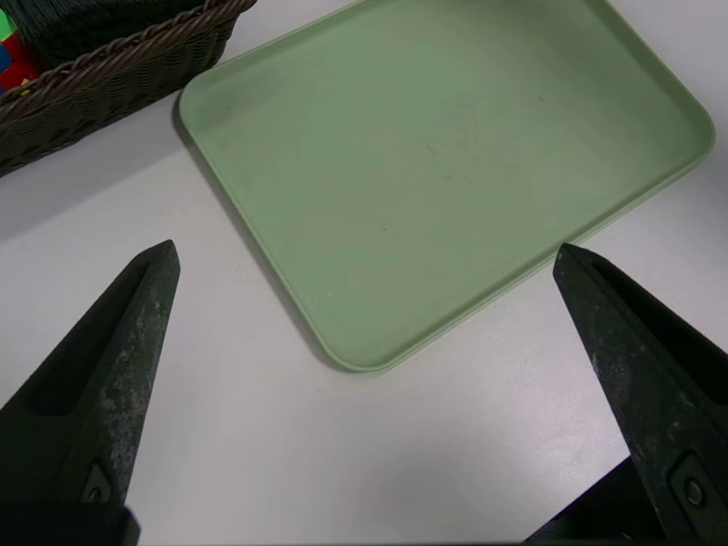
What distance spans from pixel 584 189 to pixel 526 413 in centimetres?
18.5

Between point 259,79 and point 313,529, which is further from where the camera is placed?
point 259,79

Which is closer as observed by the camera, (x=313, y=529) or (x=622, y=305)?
(x=622, y=305)

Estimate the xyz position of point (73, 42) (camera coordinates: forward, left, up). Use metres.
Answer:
(0.330, 0.198, 0.157)

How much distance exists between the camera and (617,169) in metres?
0.42

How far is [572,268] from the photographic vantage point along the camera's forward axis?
0.12 meters

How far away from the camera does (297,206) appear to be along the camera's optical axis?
38.1 centimetres

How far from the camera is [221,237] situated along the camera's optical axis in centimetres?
37.0

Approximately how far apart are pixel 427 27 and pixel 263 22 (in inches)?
5.61

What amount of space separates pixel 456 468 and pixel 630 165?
11.11 inches

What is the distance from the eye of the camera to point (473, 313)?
377mm

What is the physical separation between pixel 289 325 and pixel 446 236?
136 millimetres

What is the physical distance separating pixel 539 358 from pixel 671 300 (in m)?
0.12

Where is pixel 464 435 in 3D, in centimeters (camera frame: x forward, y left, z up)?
(35.1, -6.8, -11.2)

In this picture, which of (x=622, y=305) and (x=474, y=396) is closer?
(x=622, y=305)

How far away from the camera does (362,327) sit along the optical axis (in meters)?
0.36

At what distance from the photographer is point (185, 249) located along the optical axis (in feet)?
1.19

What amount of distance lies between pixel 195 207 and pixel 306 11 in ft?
0.67

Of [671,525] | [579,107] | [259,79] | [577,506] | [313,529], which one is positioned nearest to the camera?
[671,525]

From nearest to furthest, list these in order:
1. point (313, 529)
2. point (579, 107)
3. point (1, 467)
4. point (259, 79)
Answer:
point (1, 467) → point (313, 529) → point (259, 79) → point (579, 107)

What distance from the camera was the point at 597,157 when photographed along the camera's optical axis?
42.6 cm

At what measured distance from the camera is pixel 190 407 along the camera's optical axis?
33.3 cm

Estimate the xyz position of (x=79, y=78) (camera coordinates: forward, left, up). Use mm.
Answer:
(284, 167, 114)
